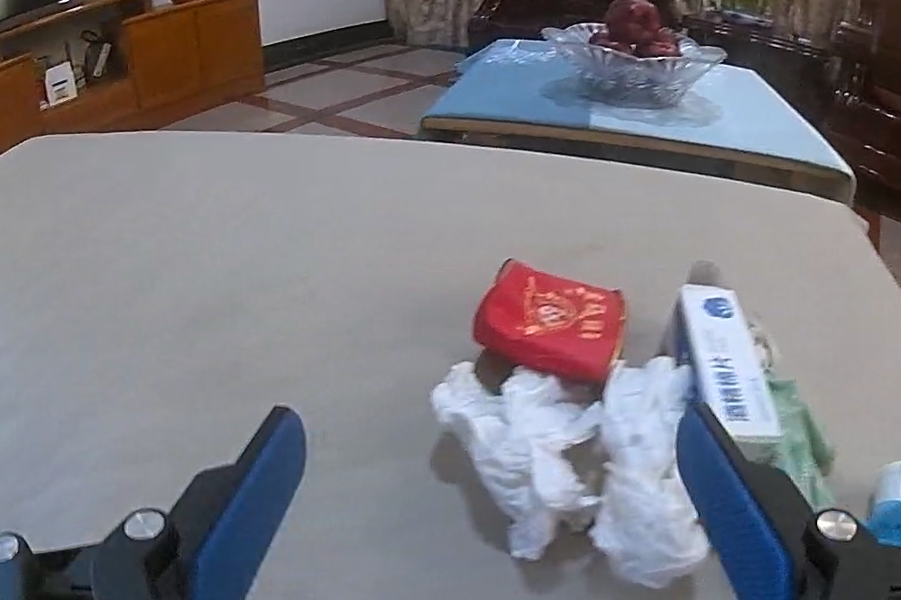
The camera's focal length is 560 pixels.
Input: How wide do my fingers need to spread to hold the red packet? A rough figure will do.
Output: 8 centimeters
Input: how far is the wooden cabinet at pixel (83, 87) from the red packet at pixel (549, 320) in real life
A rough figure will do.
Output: 288 centimeters
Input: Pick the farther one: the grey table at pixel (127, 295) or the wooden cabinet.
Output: the wooden cabinet
